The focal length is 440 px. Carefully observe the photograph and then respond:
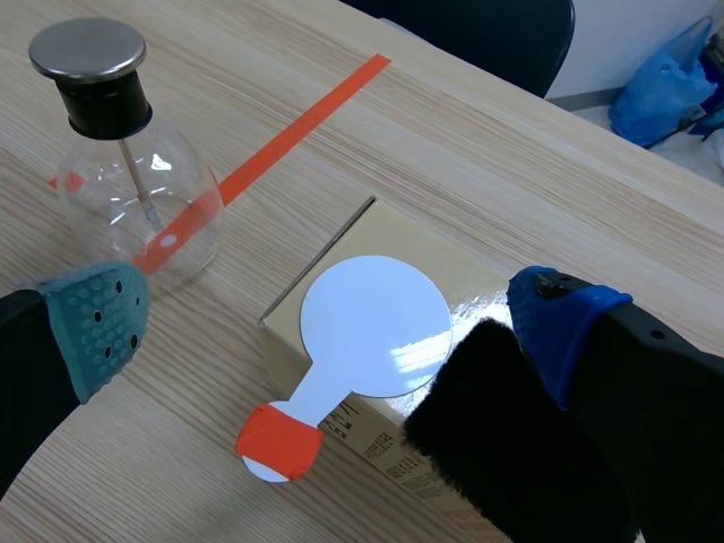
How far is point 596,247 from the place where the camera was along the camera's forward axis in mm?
393

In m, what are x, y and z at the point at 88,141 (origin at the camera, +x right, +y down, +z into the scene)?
(-0.149, -0.067, 0.232)

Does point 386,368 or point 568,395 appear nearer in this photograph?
point 568,395

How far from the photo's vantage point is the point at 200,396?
28.7 centimetres

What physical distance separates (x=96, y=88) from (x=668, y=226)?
465 millimetres

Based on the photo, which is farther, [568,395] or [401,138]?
[401,138]

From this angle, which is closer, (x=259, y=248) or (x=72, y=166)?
(x=72, y=166)

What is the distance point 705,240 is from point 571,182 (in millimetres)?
134

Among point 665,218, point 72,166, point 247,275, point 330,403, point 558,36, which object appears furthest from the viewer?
point 558,36

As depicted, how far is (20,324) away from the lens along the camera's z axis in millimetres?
75

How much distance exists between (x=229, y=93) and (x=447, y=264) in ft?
1.080

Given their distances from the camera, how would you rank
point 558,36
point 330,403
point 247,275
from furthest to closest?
point 558,36, point 247,275, point 330,403

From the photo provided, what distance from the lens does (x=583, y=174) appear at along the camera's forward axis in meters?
0.440

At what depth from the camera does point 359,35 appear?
523 mm

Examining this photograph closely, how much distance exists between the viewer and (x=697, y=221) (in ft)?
1.398

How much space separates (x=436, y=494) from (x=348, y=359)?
0.274ft

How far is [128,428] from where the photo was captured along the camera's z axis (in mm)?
271

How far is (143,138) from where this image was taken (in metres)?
0.241

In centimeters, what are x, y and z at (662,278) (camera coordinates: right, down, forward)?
(25.6, 0.9, 38.2)

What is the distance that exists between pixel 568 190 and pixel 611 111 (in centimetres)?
150.1

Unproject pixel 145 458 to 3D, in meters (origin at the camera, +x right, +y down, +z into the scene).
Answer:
(-0.135, 0.115, 0.264)

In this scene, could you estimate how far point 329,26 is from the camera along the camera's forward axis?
526 mm

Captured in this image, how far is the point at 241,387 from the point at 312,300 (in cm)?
11.7
